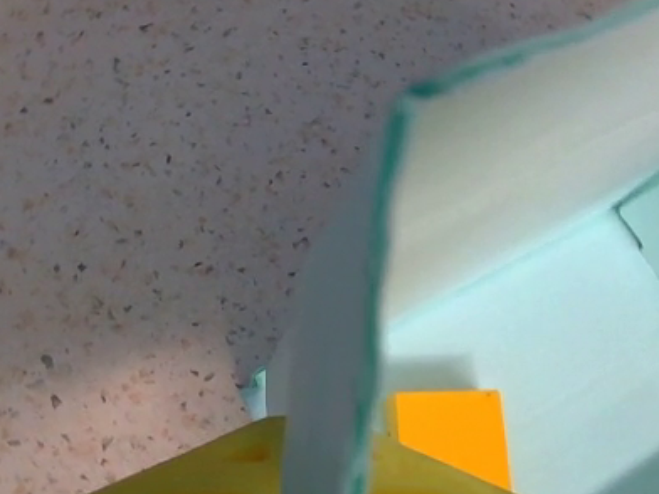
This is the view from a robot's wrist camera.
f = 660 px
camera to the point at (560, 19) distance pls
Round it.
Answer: 27 centimeters
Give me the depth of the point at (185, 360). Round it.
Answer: 20 centimeters
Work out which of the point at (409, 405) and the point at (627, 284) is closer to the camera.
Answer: The point at (409, 405)
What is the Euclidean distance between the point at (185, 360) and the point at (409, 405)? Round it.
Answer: 7 centimeters
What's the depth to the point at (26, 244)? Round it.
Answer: 20 centimeters
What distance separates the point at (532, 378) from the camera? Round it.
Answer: 22 centimeters
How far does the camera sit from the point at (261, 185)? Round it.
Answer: 22 centimeters
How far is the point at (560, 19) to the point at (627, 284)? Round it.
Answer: 11 centimeters
